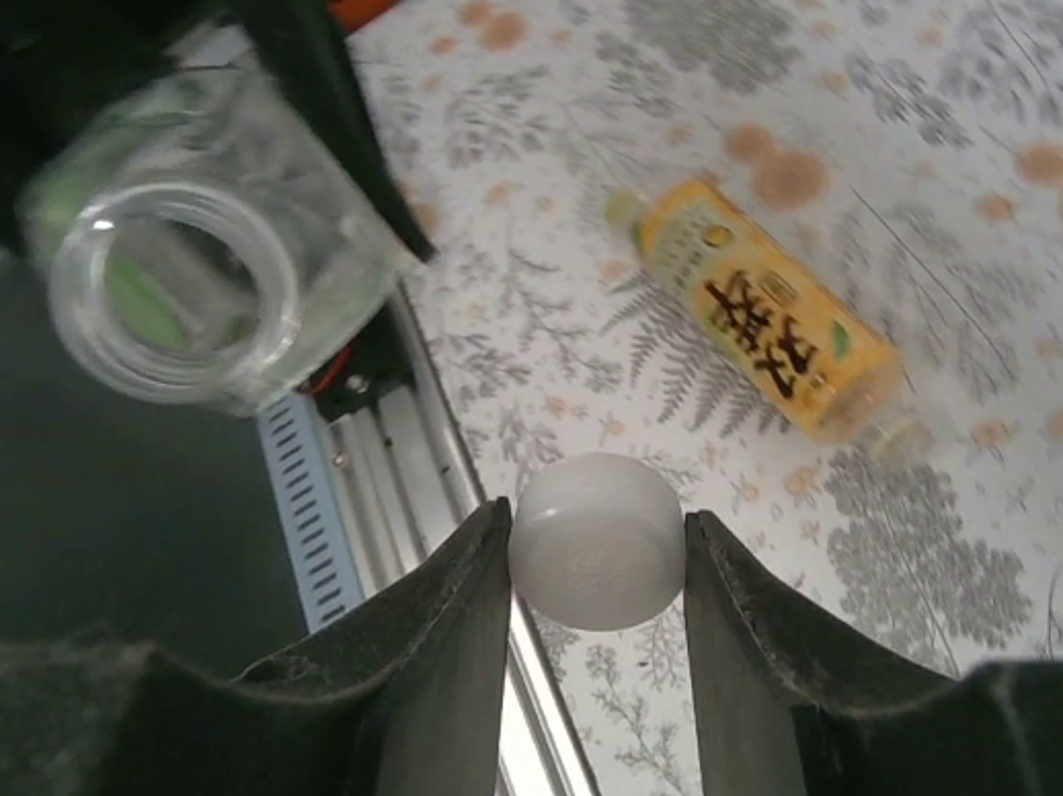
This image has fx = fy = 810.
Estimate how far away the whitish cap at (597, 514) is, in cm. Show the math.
Physical span: about 3.2 cm
Endpoints: (597, 452), (597, 630)
Span in pixels = 630 - 452 = 178 px
Distance from the camera = focal length * physical span / span in pixels = 810 * 3.2 / 178 = 14.6 cm
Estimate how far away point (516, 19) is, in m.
0.634
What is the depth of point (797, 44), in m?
0.536
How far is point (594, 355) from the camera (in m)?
0.498
